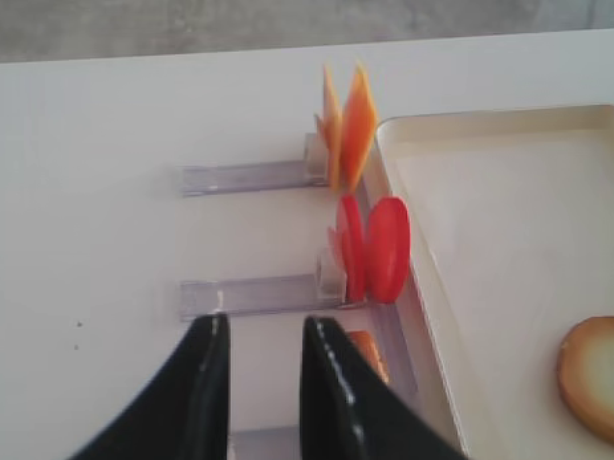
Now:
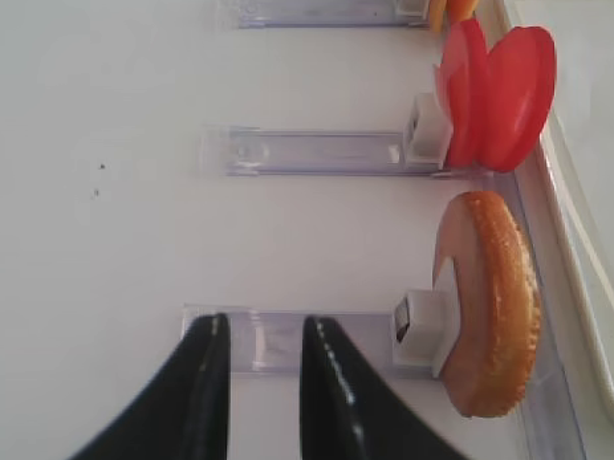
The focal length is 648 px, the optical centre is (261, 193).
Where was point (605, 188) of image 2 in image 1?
[467, 307]
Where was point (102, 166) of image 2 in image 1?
[80, 323]
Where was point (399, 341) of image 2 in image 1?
hidden
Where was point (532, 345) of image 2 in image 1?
hidden
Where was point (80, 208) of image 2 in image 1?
[64, 361]
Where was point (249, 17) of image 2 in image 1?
[191, 187]
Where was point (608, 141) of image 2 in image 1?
[468, 269]
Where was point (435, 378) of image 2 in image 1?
out of view
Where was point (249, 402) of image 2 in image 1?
out of view
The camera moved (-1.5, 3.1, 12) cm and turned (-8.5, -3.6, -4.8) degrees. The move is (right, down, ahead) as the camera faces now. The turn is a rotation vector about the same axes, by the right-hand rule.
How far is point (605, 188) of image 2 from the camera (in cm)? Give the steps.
Same point in image 1: (467, 307)
Lens distortion: small
With the camera's turn undone = (467, 307) rotated by (8.5, 3.6, 4.8) degrees = (502, 230)
Parallax in x = 502 - 605 = -103 px
Pixels from centre = 502 - 261 = 241 px
Depth = (focal length × move right - pixels from centre × move ahead) / parallax = (648 × (-1.5) - 241 × 12) / (-103) = (-972 - 2892) / (-103) = -3864 / (-103) = 37.5 cm
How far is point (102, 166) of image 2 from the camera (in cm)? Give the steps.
Same point in image 1: (80, 323)
Lens distortion: small
With the camera's turn undone = (80, 323) rotated by (8.5, 3.6, 4.8) degrees = (120, 211)
Parallax in y = 211 - 166 = 45 px
Pixels from centre = 211 - 193 = 18 px
Depth = (focal length × move down - pixels from centre × move ahead) / parallax = (648 × 3.1 - 18 × 12) / 45 = (2008.8 - 216) / 45 = 1792.8 / 45 = 39.8 cm
